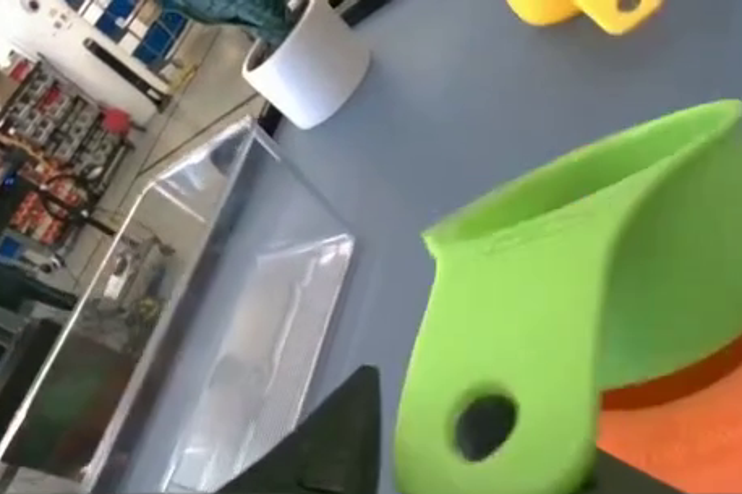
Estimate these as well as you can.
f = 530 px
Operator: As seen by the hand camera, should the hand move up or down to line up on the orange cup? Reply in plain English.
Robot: Go down to aim at the orange cup.
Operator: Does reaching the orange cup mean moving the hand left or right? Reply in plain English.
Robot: Right, judging by the image.
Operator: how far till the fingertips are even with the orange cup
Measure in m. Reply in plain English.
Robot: 0.011 m or so.
